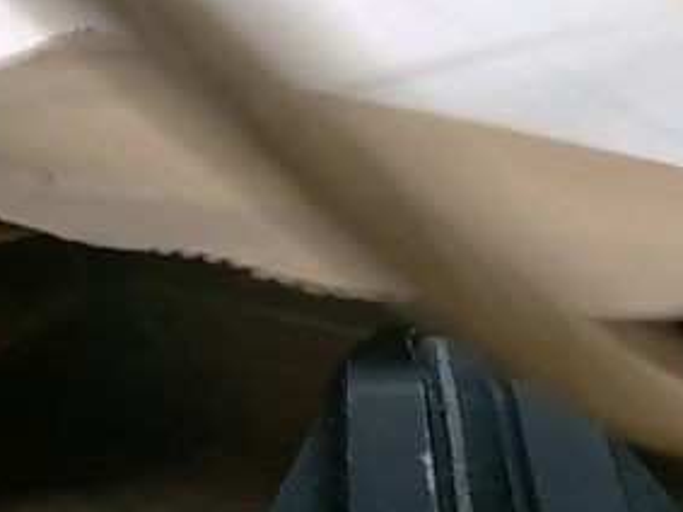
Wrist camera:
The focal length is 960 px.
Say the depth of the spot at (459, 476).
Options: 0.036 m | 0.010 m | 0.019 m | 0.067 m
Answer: 0.067 m
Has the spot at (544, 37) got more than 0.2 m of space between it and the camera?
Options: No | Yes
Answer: Yes
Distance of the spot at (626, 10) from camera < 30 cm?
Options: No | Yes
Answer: No
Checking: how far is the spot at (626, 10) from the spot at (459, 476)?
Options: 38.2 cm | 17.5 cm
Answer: 38.2 cm
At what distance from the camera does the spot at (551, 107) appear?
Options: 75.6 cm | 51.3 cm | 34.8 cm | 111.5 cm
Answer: 34.8 cm
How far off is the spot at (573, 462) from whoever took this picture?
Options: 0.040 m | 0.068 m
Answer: 0.068 m
